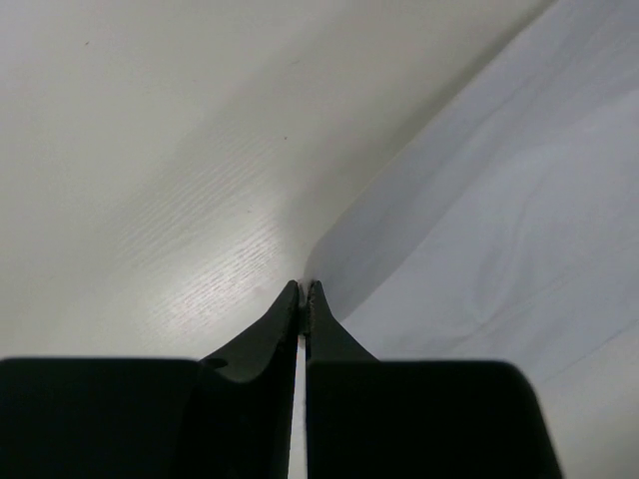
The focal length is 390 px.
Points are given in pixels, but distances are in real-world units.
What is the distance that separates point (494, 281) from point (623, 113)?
6.25 inches

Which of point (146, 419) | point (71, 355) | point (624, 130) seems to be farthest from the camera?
point (71, 355)

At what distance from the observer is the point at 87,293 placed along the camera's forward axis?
313 millimetres

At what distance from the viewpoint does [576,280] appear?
1.058ft

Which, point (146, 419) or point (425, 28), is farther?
point (425, 28)

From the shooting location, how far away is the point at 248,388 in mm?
44

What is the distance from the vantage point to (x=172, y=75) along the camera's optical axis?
0.298 m

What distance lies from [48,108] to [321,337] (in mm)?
321

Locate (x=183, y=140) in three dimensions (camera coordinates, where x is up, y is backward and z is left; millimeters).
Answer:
(80, -303, 106)

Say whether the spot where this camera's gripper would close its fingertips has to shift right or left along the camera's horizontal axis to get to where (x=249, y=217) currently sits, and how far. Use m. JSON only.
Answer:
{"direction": "left", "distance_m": 0.050}

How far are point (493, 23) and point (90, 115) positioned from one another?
32.0 cm

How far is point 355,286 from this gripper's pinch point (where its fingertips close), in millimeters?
153

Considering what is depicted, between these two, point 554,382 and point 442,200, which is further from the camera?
point 554,382

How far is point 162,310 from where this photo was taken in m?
0.315

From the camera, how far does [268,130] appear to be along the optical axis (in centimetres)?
30.4

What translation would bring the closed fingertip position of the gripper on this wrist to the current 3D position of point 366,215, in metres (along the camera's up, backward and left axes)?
(0.038, -0.145, -0.041)

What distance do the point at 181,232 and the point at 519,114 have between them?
10.91 inches

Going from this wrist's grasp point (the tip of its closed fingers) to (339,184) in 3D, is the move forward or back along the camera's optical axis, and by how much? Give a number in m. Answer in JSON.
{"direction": "forward", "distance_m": 0.160}

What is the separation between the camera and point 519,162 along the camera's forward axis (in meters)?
0.305

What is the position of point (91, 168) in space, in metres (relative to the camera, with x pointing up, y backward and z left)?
(0.059, -0.303, 0.178)

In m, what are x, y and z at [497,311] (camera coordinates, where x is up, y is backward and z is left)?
(-0.055, -0.315, -0.144)

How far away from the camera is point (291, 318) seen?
0.107 meters

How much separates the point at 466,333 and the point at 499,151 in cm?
14.6

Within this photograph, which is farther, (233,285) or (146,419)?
(233,285)

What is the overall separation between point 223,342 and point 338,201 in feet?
0.486

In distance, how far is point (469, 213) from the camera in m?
0.309

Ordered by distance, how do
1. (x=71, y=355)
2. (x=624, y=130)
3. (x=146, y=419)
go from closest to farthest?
(x=146, y=419) → (x=624, y=130) → (x=71, y=355)
